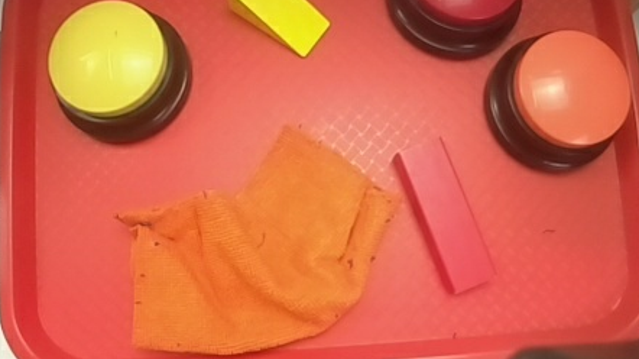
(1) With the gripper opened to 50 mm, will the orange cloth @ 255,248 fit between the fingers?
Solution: No.
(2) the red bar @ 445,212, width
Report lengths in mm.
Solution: 32
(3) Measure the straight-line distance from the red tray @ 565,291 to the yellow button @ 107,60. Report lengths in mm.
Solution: 311
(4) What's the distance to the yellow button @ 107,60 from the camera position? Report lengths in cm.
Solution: 26.8
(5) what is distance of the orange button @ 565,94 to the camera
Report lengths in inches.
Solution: 10.9
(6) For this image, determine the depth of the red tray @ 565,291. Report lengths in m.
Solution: 0.299
